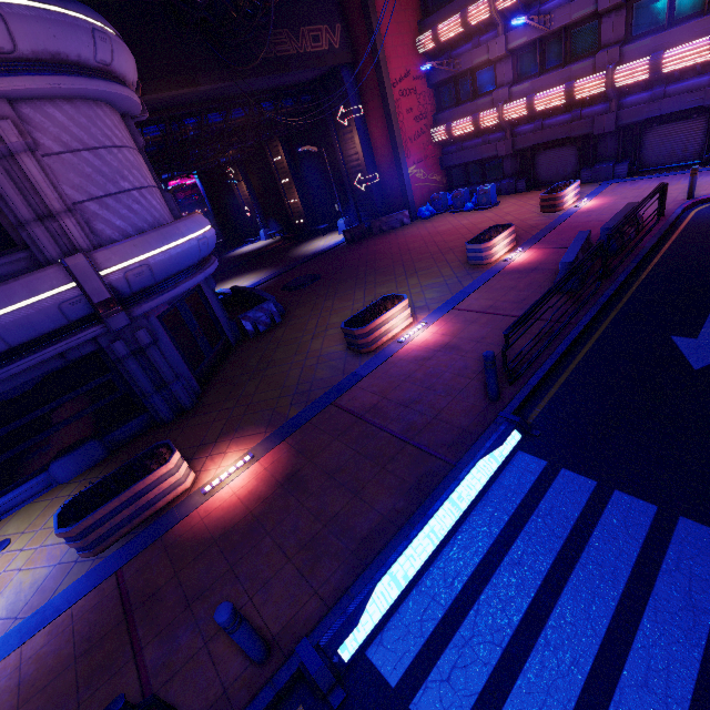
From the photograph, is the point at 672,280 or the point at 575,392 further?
the point at 672,280

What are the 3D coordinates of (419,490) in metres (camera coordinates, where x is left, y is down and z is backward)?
(-1.05, 2.20, -5.74)

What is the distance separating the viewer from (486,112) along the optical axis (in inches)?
790

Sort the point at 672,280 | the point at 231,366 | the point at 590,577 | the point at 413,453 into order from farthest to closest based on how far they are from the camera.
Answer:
the point at 231,366, the point at 672,280, the point at 413,453, the point at 590,577

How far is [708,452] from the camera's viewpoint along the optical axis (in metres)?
5.12

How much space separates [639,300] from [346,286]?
10326mm

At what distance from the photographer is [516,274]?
38.4 ft

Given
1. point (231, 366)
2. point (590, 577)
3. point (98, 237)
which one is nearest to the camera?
point (590, 577)

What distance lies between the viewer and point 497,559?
4.72 m

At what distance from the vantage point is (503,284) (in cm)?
1135

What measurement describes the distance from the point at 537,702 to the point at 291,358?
9.22 m

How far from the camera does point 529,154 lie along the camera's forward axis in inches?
798

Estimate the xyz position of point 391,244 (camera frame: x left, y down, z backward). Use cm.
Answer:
(-202, -618, -1988)

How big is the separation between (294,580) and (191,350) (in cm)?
825

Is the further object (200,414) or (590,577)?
(200,414)

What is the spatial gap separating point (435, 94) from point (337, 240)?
35.5ft

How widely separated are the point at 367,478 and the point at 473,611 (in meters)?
2.48

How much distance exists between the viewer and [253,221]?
3797cm

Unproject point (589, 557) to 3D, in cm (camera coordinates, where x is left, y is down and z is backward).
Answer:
(-293, 253, -444)

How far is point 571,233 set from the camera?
13.4m

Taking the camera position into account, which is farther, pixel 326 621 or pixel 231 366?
pixel 231 366

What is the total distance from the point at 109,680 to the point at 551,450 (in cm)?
713

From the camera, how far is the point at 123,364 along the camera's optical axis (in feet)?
30.1
